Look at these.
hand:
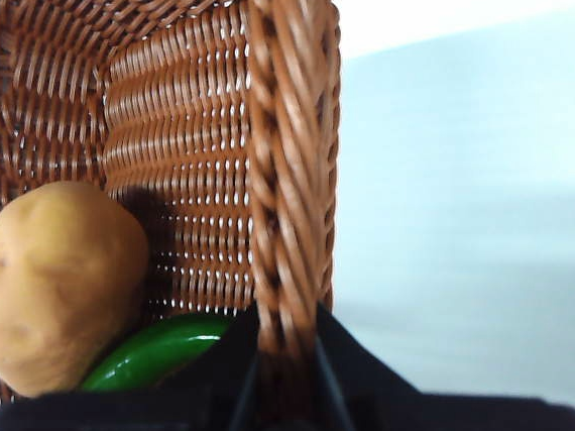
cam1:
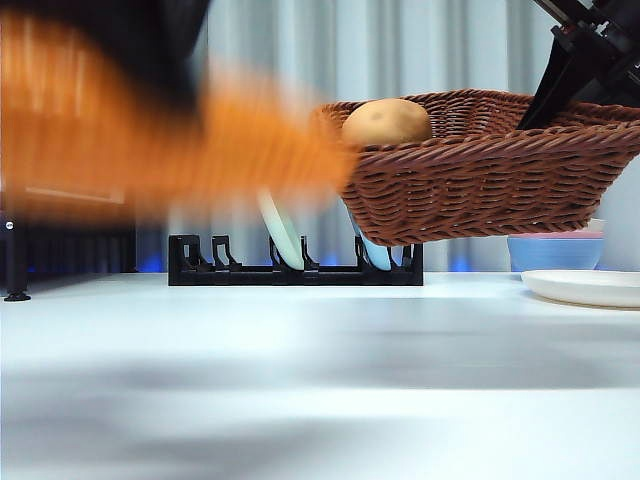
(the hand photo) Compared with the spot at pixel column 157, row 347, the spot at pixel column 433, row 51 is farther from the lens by 19 cm.
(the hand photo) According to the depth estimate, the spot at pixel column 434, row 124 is 33 cm from the camera.
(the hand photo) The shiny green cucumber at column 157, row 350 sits 16 cm from the camera.
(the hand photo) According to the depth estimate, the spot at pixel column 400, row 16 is 38 cm from the camera.
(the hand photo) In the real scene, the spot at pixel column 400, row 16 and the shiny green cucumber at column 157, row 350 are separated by 34 cm, point to point.
